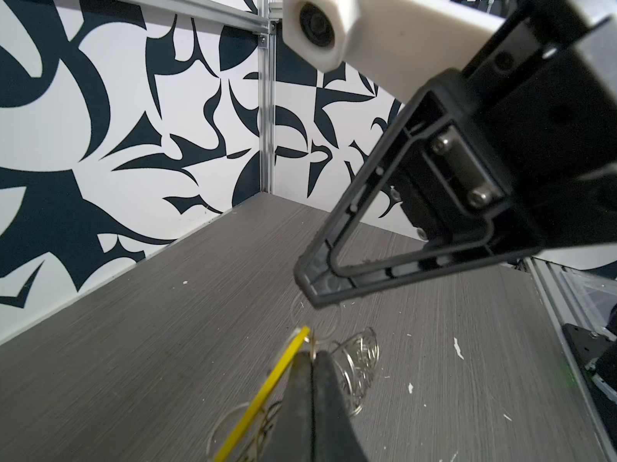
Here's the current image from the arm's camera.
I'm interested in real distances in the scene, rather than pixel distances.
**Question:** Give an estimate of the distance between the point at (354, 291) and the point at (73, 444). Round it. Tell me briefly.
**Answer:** Estimated: 36 centimetres.

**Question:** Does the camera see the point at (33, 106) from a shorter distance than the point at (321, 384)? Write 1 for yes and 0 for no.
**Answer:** 0

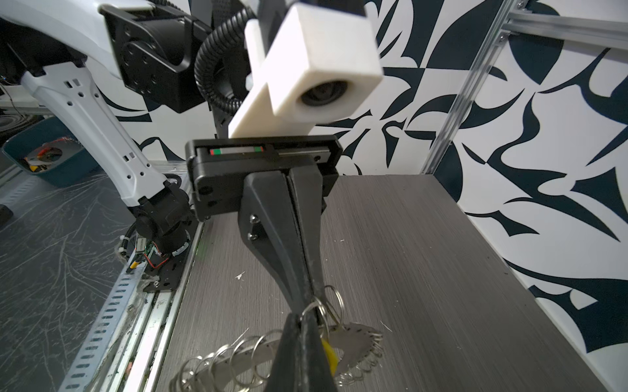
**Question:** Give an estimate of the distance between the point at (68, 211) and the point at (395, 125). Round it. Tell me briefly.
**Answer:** Estimated: 92 centimetres.

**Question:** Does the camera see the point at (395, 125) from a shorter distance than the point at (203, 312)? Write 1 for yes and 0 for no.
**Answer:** 0

